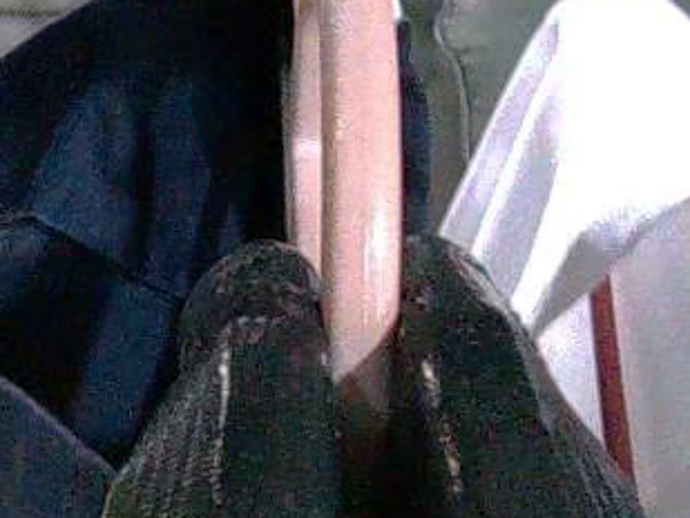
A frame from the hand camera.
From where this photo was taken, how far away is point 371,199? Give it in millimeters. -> About 79mm.
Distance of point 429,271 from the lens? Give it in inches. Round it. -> 3in or so.
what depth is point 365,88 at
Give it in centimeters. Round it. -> It's 8cm away.
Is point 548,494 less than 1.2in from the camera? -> no
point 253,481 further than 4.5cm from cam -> yes
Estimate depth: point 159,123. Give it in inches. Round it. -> The depth is 6in.
